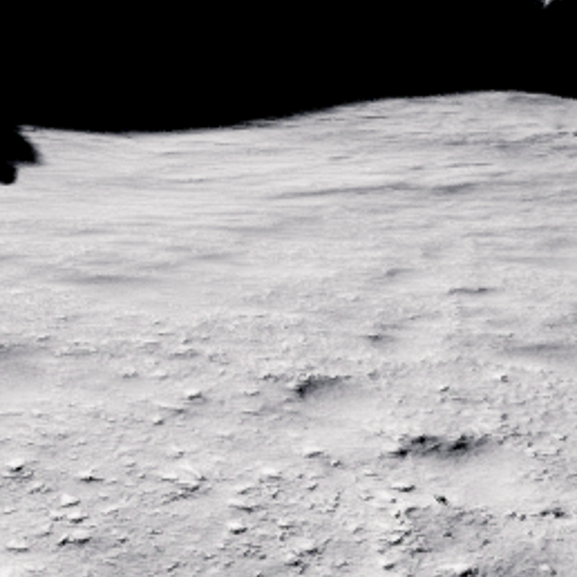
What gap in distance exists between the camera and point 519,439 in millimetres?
4194

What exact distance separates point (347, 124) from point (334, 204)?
14406 mm

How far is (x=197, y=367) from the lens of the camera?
484cm

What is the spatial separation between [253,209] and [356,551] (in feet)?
35.7

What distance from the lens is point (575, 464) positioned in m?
3.92

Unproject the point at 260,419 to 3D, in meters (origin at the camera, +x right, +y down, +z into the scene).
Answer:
(-0.17, 0.78, 4.12)

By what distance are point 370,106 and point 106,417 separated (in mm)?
29652

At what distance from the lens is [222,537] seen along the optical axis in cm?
287

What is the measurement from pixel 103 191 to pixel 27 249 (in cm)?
698

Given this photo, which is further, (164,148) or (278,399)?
(164,148)

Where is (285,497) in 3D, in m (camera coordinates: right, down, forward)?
(-0.02, 0.99, 3.27)

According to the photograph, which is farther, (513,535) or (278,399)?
(278,399)

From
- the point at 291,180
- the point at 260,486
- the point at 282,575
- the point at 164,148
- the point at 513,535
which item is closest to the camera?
the point at 282,575

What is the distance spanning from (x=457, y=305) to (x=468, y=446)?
3.38 m

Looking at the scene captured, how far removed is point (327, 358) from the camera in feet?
17.7

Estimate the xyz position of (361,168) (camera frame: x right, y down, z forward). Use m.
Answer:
(1.88, -3.01, 19.80)

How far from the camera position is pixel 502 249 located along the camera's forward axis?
419 inches

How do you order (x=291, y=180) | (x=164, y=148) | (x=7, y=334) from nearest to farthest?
(x=7, y=334), (x=291, y=180), (x=164, y=148)

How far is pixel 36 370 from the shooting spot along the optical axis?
4.45m

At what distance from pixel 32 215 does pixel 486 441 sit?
8.82m

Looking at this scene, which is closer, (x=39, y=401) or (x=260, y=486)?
(x=260, y=486)

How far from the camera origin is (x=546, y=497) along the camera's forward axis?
3503mm

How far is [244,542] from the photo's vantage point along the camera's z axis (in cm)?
286
